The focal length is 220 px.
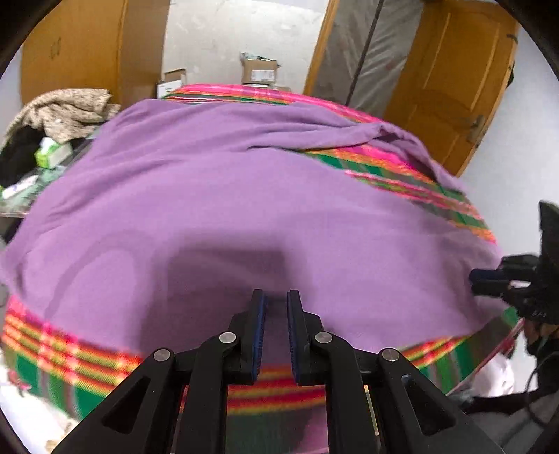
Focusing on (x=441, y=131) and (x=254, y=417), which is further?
(x=441, y=131)

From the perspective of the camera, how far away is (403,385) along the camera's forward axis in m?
0.05

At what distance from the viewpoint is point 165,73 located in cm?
92.4

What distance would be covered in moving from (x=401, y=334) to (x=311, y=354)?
4.20 inches

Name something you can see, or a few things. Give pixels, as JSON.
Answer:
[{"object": "plaid bench", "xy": [52, 363]}]

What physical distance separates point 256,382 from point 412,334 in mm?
123

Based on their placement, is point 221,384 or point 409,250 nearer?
point 221,384

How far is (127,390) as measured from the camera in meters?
0.04

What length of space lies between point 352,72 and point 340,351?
1.90 metres

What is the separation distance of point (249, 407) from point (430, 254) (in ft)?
0.74

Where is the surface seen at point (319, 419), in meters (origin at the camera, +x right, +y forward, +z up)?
(0.024, 0.091, -0.104)

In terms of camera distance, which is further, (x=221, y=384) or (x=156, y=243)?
(x=156, y=243)

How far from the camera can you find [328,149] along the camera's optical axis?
0.31 metres

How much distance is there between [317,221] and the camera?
0.607ft

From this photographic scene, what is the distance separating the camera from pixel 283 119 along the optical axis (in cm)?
31.2

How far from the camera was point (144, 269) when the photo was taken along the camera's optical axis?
4.92 inches

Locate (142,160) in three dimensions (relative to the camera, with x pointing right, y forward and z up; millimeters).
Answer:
(-141, 182, 83)

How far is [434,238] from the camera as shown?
0.21 meters
